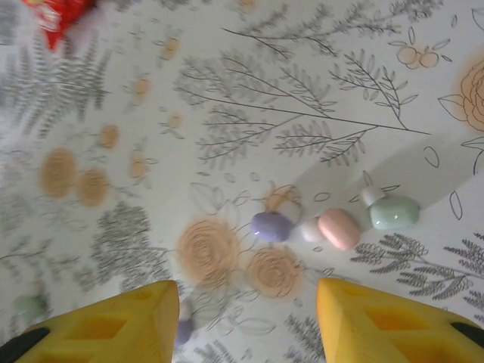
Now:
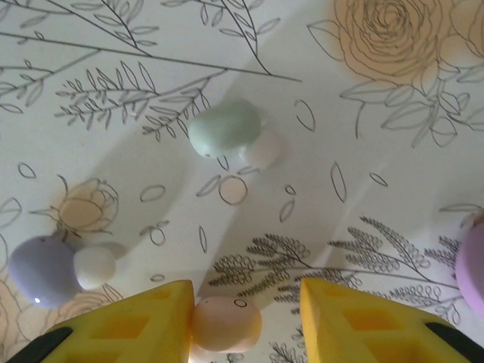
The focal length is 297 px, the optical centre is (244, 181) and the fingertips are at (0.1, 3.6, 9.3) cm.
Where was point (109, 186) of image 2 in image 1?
[297, 190]
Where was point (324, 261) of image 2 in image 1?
[439, 260]
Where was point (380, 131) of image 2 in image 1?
out of view
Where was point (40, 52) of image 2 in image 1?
[271, 115]
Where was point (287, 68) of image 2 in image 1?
[421, 126]
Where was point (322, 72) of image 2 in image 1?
[448, 128]
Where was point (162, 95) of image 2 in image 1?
[334, 140]
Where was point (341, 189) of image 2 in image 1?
[458, 210]
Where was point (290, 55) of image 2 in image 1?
[423, 117]
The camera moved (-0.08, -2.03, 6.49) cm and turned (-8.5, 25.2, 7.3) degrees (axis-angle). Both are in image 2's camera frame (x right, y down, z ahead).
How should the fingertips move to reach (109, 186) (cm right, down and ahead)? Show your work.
Same point in image 1: (297, 190)
Lens distortion: small
Without the rotation = (297, 190) rotated by (8.5, -25.2, -7.3) degrees = (162, 147)
Parallax in x = 162 - 109 = 53 px
Pixels from centre = 162 - 244 = -82 px
Depth = (focal length * move right - pixels from centre * move ahead) / parallax = (297 * (-0.08) - (-82) * 6.49) / 53 = (-23.76 - (-532.18)) / 53 = 508.42 / 53 = 9.6 cm
Right of the camera = (x - centre x) * depth / focal length = (109 - 244) * 9.6 / 297 = -4.4 cm
Down from the camera = (y - centre y) * depth / focal length = (186 - 181) * 9.6 / 297 = 0.2 cm
From the fingertips = (right, down, depth) - fingertips = (-4.4, 0.2, 9.6) - (0.1, 3.6, 9.3) = (-4.5, -3.4, 0.3) cm
Would the fingertips close on that exact spot? no
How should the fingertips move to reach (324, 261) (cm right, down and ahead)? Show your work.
Same point in image 1: (439, 260)
Lens distortion: small
Without the rotation = (439, 260) rotated by (8.5, -25.2, -7.3) degrees = (288, 192)
Parallax in y = 192 - 261 = -69 px
Pixels from centre = 192 - 181 = 11 px
Depth = (focal length * move down - pixels from centre * move ahead) / parallax = (297 * (-2.03) - 11 * 6.49) / (-69) = (-602.91 - 71.39) / (-69) = -674.3 / (-69) = 9.8 cm
Right of the camera = (x - centre x) * depth / focal length = (324 - 244) * 9.8 / 297 = 2.6 cm
Down from the camera = (y - centre y) * depth / focal length = (261 - 181) * 9.8 / 297 = 2.6 cm
From the fingertips = (right, down, depth) - fingertips = (2.6, 2.6, 9.8) - (0.1, 3.6, 9.3) = (2.5, -1.0, 0.5) cm
Would the fingertips close on that exact spot? maybe
